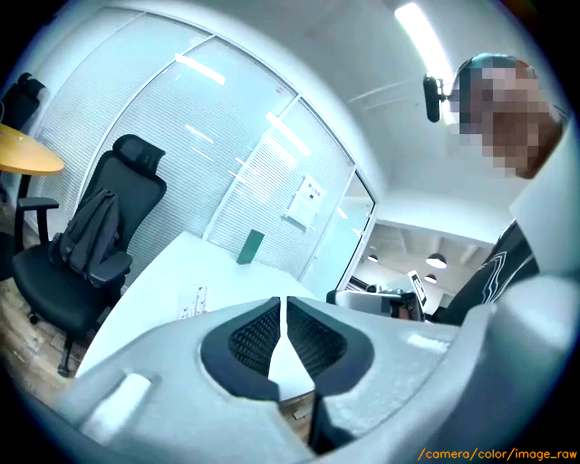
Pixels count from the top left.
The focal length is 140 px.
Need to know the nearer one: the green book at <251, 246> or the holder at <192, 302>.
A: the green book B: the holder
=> B
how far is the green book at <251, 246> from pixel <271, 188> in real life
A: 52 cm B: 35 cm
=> A
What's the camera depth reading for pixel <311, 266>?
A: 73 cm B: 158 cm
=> B
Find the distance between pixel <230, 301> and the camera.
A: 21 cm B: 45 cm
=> B
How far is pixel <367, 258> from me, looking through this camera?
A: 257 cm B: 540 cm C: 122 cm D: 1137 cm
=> B
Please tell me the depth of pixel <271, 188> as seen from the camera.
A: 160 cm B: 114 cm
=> B
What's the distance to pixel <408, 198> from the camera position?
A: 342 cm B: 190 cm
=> B
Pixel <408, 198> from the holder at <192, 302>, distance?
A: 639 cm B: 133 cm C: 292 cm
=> C
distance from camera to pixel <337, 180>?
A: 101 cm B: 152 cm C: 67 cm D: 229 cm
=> B
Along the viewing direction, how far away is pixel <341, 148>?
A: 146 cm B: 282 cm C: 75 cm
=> A
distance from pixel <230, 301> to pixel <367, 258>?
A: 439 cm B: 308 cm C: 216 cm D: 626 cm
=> D
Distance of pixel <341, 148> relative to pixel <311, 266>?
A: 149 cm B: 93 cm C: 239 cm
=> A
